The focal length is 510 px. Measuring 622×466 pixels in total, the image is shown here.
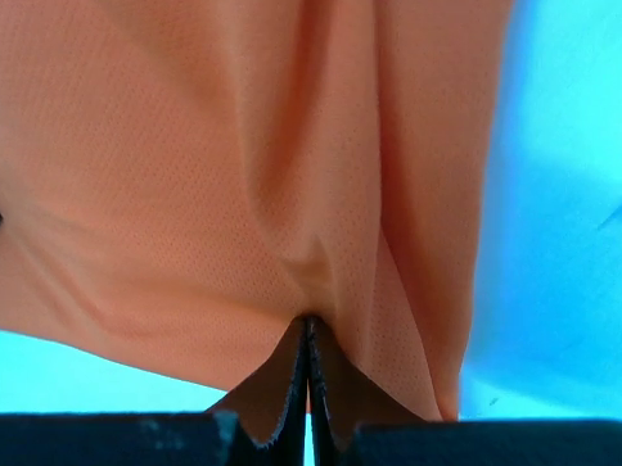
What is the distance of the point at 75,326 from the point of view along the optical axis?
189mm

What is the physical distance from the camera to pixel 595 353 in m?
0.12

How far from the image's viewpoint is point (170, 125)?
12.7cm

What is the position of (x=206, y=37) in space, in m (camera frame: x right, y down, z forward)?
(-0.023, -0.042, 0.111)

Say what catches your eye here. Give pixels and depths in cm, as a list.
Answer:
- shirt (215, 134): 12.4 cm

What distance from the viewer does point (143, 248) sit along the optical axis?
0.15m

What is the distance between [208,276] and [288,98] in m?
0.06

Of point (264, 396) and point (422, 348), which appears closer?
point (264, 396)

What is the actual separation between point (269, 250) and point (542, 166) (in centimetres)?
6.8

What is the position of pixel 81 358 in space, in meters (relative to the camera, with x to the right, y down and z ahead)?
(-0.100, 0.055, 0.218)

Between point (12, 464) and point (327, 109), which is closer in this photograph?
point (12, 464)

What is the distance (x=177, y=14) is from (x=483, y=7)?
2.48 inches

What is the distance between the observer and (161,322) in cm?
16.8

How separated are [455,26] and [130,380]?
0.612 feet

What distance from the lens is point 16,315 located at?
7.93 inches

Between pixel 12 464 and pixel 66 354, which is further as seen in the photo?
pixel 66 354

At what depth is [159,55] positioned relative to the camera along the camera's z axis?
0.387ft

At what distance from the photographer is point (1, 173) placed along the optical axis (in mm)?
158
